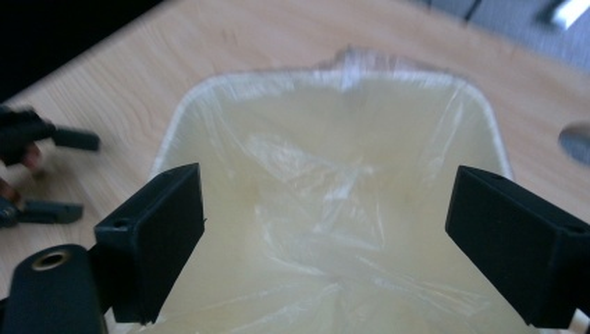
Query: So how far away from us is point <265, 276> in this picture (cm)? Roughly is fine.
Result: 25
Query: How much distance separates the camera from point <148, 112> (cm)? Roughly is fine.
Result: 36
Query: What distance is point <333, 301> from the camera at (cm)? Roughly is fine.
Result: 24
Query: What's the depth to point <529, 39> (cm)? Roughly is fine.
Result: 113
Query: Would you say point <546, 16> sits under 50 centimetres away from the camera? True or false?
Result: False.
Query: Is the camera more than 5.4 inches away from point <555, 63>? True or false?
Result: True.
